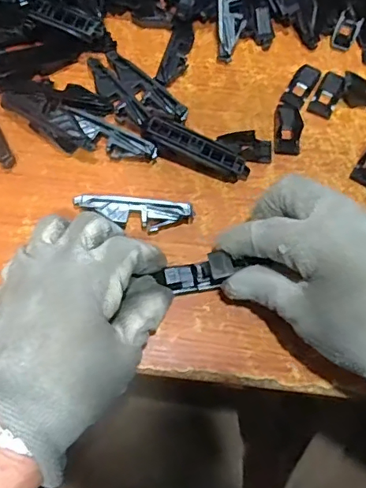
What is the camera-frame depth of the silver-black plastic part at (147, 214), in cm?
35.5
